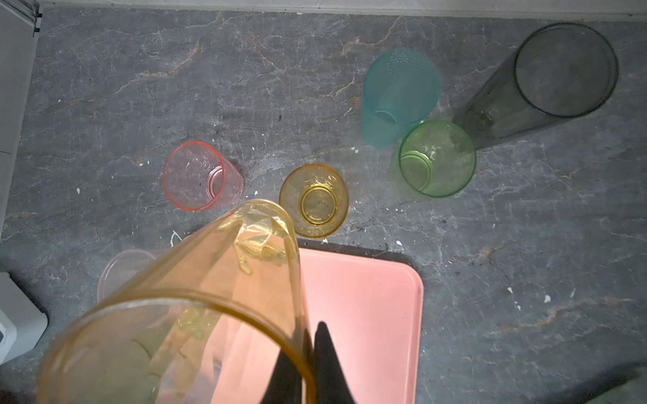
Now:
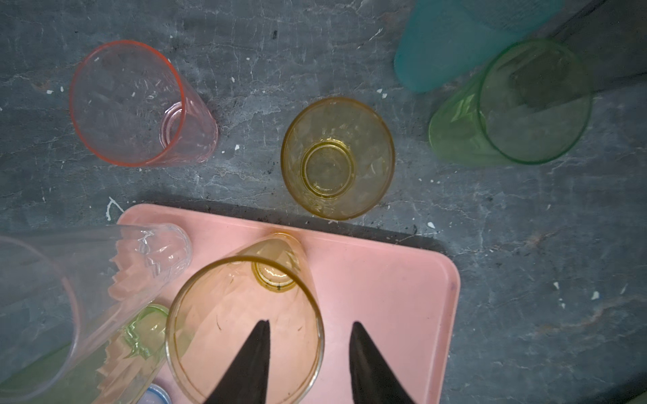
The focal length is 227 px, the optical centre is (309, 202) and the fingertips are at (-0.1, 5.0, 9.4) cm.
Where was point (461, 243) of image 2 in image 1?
[424, 256]
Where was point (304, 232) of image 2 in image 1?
[303, 250]
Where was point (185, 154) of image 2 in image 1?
[223, 201]
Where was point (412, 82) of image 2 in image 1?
[372, 142]
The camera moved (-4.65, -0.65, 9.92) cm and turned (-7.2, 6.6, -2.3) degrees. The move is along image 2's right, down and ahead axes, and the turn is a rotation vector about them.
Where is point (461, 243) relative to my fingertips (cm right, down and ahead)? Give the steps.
Match in image 1: (424, 256)
Lens distortion: small
Corrected for the turn = (424, 256) rotated by (7.2, -6.6, 2.3) degrees = (389, 228)
Disparity in x = 389 − 461 = -72 px
Pixels from centre = 389 − 309 = 80 px
Depth = (focal length × move right − pixels from centre × move ahead) ÷ disparity = (227 × (-4.65) − 80 × 9.92) ÷ (-72) = (-1055.55 − 793.6) ÷ (-72) = -1849.15 ÷ (-72) = 25.7 cm
Right of the camera ≈ 17.3 cm
Down from the camera ≈ 4.4 cm
Offset = (right, down, depth) − fingertips = (17.3, 4.4, 25.7) − (-0.1, 5.0, 9.4) = (17.4, -0.6, 16.3) cm
Would closing now pinch that exact spot? no
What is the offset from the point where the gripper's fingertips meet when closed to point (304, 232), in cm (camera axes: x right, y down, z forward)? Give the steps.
Match in image 1: (303, 250)
Lens distortion: small
Corrected for the turn = (303, 250) rotated by (7.2, -6.6, 2.3) degrees = (276, 220)
Disparity in x = 276 − 304 = -28 px
Pixels from centre = 276 − 309 = -33 px
Depth = (focal length × move right − pixels from centre × move ahead) ÷ disparity = (227 × (-4.65) − (-33) × 9.92) ÷ (-28) = (-1055.55 − (-327.36)) ÷ (-28) = -728.19 ÷ (-28) = 26.0 cm
Right of the camera ≈ -0.6 cm
Down from the camera ≈ 3.3 cm
Offset = (right, down, depth) − fingertips = (-0.6, 3.3, 26.0) − (-0.1, 5.0, 9.4) = (-0.5, -1.7, 16.6) cm
Would closing now pinch that exact spot? no
